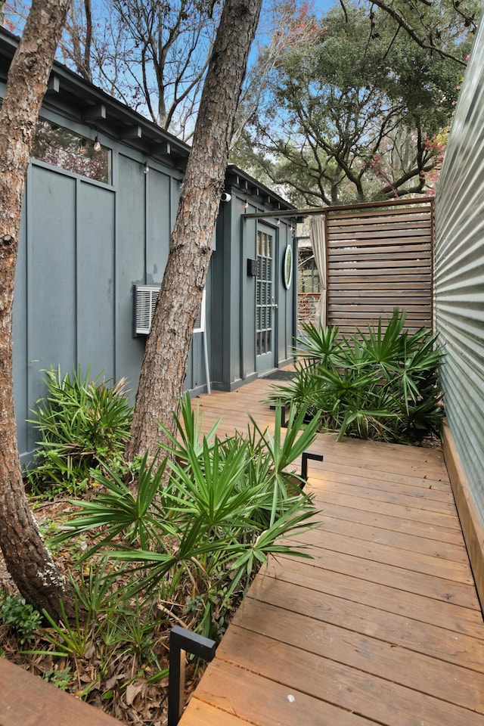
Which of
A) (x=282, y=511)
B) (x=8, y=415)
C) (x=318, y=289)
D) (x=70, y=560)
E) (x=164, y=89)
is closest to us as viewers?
(x=8, y=415)

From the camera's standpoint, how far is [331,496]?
2.67 meters

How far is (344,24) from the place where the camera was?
33.3 ft

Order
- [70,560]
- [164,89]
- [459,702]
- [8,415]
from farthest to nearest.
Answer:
[164,89] > [70,560] > [8,415] > [459,702]

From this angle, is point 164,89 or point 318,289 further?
point 318,289

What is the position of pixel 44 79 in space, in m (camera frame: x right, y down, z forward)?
(-0.72, -1.04, 1.69)

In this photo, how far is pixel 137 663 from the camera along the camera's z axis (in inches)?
63.0

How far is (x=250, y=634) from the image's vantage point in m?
1.56

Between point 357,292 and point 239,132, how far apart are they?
8348mm

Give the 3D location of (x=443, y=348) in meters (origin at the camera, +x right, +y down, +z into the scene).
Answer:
(1.66, -0.12, 3.80)

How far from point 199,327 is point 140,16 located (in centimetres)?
762

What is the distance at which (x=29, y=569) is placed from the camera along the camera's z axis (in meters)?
1.67

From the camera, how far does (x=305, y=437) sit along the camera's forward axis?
6.30 ft

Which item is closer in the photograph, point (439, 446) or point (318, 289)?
point (439, 446)

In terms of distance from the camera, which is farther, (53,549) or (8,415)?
(53,549)

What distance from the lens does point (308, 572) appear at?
6.31 feet

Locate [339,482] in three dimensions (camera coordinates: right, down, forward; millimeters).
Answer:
(613, 746, 2889)

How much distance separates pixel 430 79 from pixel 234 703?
37.3ft

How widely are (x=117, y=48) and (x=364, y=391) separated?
9.39 meters

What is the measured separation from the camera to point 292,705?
50.2 inches

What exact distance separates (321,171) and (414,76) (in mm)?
3152

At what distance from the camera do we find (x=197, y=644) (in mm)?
1307

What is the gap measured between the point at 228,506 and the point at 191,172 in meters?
1.96
